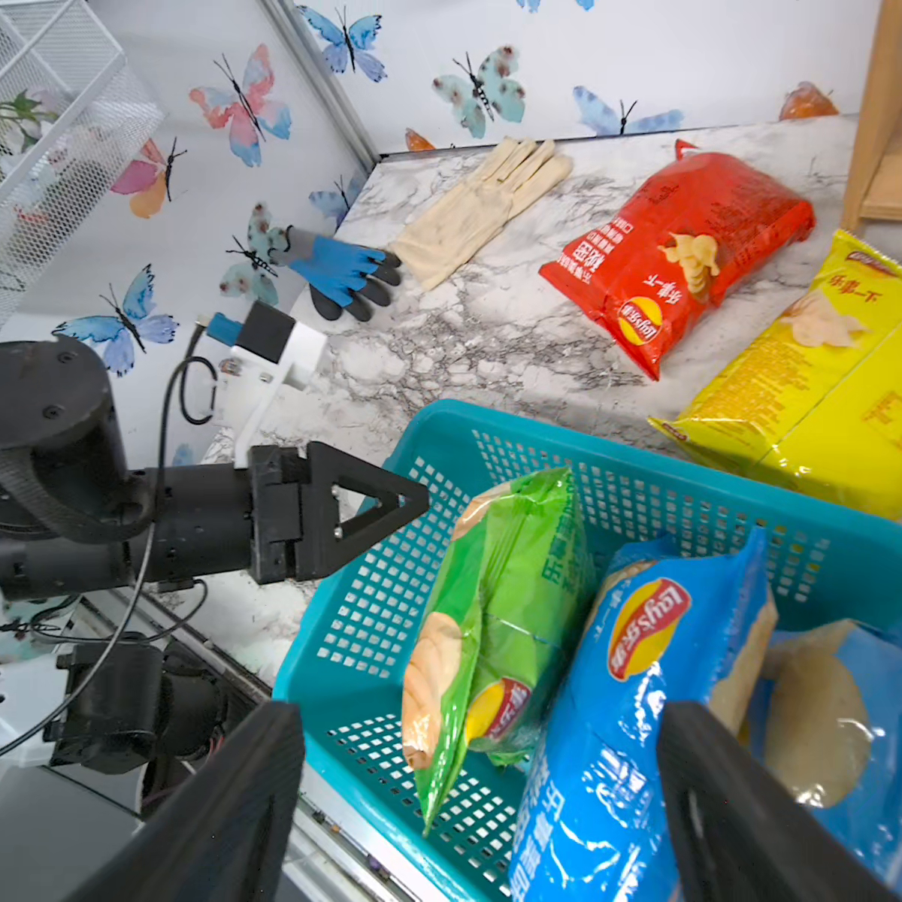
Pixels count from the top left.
Query: Distance-wise, which is closer to the fingertips: the yellow bag at (876, 380) or the green chip bag at (510, 599)?
A. the yellow bag
B. the green chip bag
Result: B
Query: Which side would I find the teal basket at (850, 565) on relative to my fingers, left or right?
A. left
B. right
Result: B
Query: After a 9.9 cm push forward along its pointing axis, is the end effector still shy of the teal basket at (850, 565)?
A. No
B. Yes
Result: B
